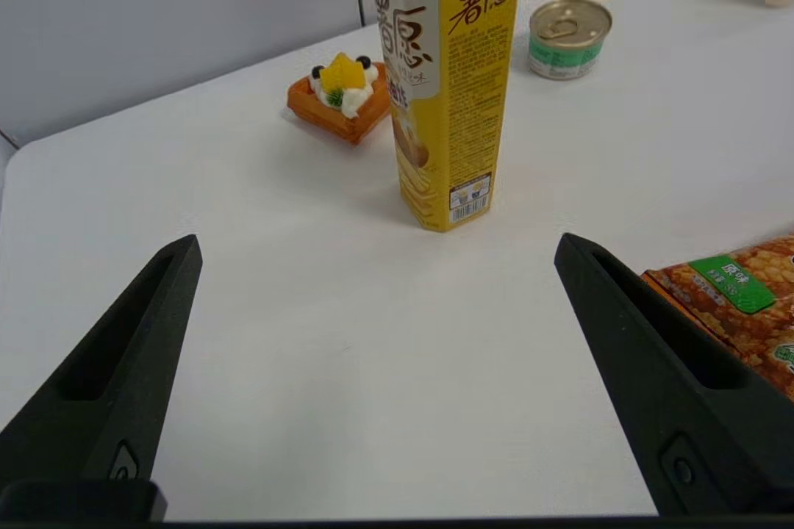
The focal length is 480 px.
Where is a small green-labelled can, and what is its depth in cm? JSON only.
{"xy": [572, 23], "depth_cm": 40.8}
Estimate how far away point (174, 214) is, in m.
0.42
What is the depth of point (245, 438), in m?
0.31
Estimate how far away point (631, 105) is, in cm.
39.8
